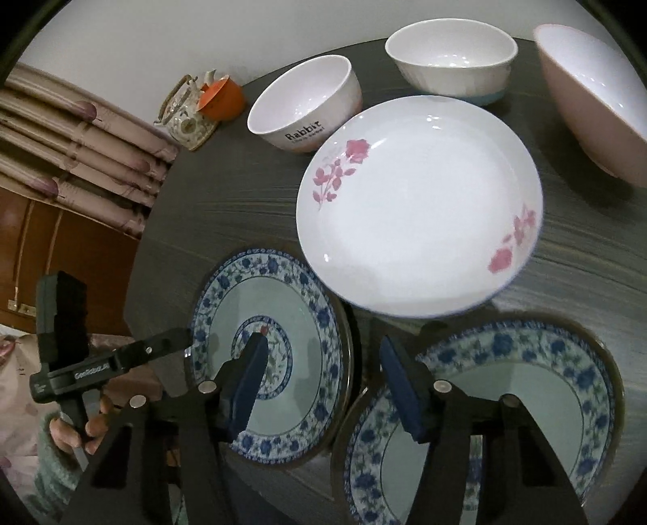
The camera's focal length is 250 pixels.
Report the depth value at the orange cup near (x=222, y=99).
~31.5 centimeters
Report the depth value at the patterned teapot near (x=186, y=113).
~34.9 centimeters
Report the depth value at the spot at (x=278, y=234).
~22.8 centimeters
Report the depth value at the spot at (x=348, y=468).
~12.3 centimeters
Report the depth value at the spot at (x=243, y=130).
~33.5 centimeters
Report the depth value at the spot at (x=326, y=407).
~14.8 centimeters
